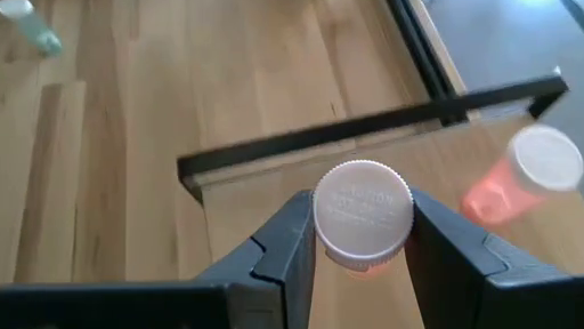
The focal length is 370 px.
Would the cap @ x=363, y=199 go between two walls 0.012 m apart?
[A] No
[B] Yes
A
I want to know how far the red-pink bottle @ x=538, y=170 is from the camera.
[A] 0.078 m
[B] 0.138 m
[C] 0.045 m
[D] 0.242 m
B
depth from camera for the cap @ x=363, y=199
[A] 0.013 m
[B] 0.095 m
[C] 0.026 m
[D] 0.049 m
B
